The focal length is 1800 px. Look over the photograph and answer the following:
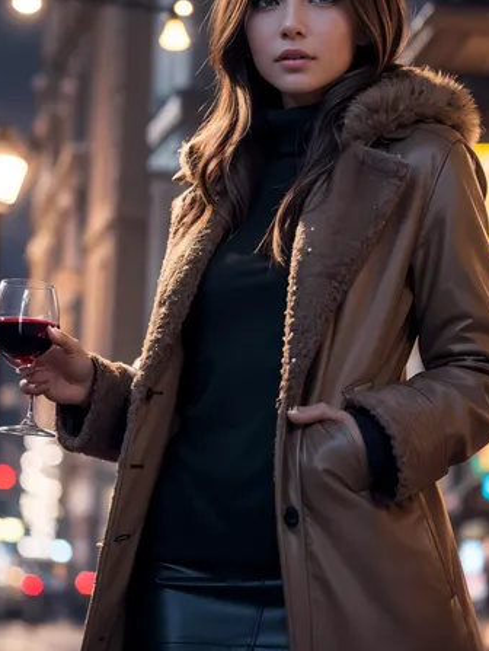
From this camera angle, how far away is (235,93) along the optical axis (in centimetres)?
355

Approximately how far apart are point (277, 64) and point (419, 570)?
0.99 meters

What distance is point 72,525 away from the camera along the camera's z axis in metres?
66.3

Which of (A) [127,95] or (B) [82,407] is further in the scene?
(A) [127,95]

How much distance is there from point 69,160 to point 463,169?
6664cm

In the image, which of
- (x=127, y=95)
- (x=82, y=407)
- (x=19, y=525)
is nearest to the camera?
(x=82, y=407)

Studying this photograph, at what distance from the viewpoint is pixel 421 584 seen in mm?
2995

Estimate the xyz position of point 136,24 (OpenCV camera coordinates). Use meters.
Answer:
(-3.42, -9.51, 56.66)

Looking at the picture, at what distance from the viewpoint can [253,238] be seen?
3.35 meters

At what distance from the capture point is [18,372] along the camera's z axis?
132 inches

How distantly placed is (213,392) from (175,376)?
0.13 metres

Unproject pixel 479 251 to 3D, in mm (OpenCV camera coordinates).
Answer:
(415, -131, 3172)

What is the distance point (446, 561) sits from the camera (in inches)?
121

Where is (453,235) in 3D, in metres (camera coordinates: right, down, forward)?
(0.37, -0.16, 3.15)

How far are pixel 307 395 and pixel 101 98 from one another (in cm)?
5954

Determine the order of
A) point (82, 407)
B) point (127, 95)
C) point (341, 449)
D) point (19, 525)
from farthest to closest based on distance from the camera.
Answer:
point (19, 525)
point (127, 95)
point (82, 407)
point (341, 449)

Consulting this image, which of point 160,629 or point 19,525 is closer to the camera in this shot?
point 160,629

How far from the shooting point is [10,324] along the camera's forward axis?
3.43 meters

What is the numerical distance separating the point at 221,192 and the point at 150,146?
4743cm

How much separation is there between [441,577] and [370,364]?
1.25 feet

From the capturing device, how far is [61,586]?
5268 centimetres

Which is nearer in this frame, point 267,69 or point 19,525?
point 267,69

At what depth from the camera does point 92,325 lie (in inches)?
2345
